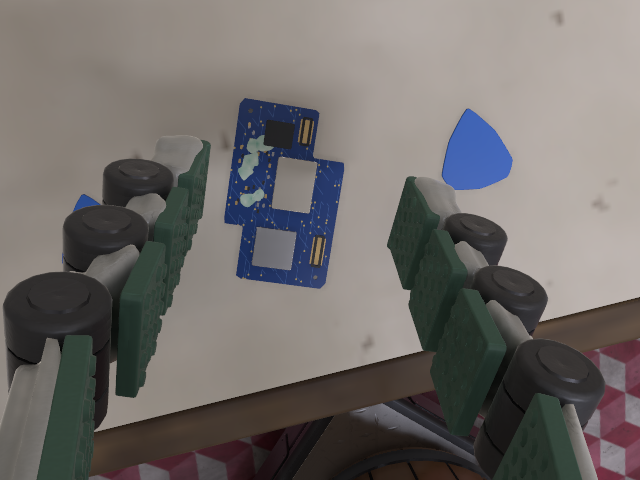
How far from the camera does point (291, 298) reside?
22.5cm

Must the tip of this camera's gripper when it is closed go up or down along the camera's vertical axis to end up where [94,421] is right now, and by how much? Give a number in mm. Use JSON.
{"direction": "down", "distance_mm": 30}

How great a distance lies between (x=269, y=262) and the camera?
21.9 cm

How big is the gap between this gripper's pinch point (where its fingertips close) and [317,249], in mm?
72

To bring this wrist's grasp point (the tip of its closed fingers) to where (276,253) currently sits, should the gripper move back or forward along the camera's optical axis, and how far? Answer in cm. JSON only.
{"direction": "forward", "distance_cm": 6.9}

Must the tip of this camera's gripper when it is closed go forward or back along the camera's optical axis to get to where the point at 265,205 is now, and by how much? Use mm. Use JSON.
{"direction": "forward", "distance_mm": 67}

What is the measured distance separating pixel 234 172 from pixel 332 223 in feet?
0.131

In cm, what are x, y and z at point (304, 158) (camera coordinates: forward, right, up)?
(21.5, -0.6, 2.9)

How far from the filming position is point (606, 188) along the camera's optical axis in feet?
0.755

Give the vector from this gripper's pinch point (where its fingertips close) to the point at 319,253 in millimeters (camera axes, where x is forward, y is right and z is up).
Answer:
(72, 4, -8)

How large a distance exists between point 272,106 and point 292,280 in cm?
6.3

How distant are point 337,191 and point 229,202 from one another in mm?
39

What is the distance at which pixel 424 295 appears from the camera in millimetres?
135

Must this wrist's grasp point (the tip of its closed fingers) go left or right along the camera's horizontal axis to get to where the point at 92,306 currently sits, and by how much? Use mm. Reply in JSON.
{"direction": "left", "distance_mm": 30}

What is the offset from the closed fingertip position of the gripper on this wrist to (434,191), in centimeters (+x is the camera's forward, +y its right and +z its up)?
(0.5, 3.3, 0.9)

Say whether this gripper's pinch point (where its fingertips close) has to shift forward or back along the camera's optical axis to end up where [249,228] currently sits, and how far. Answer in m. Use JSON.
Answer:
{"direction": "forward", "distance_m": 0.068}

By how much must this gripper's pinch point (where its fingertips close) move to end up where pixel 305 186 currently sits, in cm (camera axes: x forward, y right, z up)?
(6.6, -0.1, 1.6)

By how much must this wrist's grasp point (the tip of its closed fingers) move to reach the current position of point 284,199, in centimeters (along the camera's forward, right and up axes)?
(6.6, -0.9, 1.1)

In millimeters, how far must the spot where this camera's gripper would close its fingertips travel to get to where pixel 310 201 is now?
68

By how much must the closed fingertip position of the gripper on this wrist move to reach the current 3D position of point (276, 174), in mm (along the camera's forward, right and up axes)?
(64, -12, 20)
